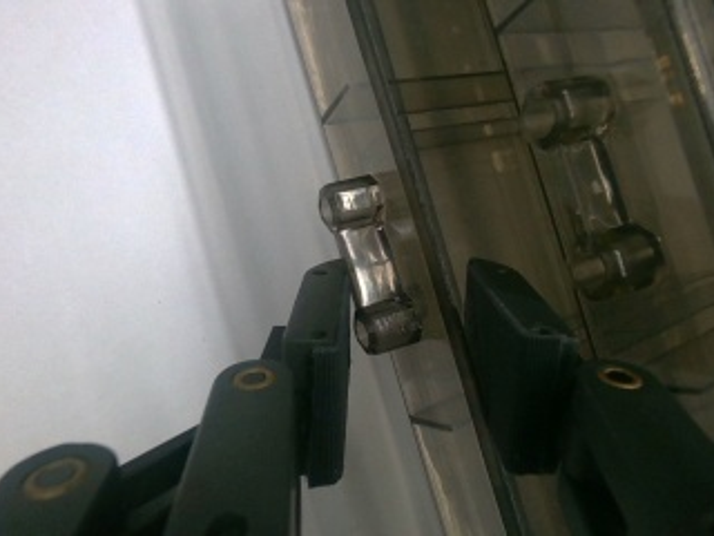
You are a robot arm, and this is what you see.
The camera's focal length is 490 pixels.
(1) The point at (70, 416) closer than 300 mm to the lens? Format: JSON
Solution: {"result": true}
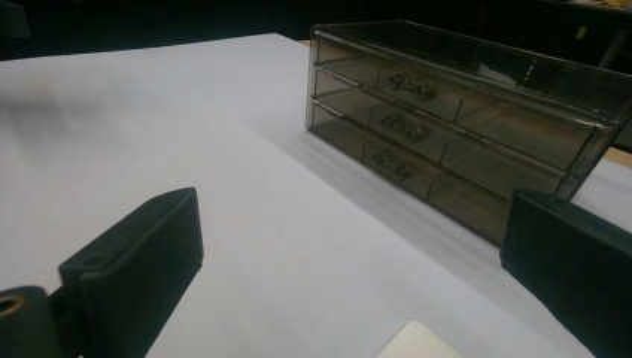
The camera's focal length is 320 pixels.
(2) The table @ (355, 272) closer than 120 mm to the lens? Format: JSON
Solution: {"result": false}
